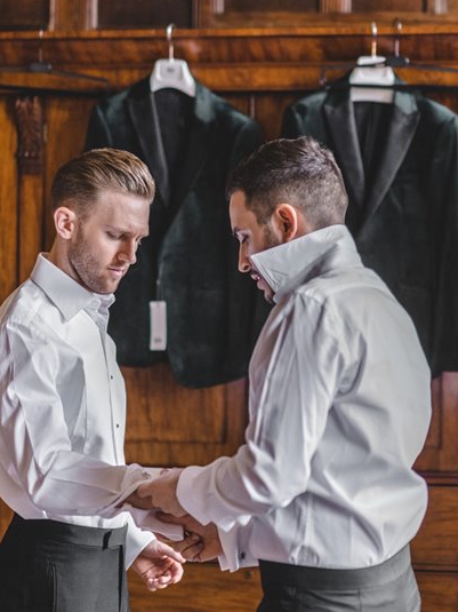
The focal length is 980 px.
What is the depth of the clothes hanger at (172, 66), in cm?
280.5
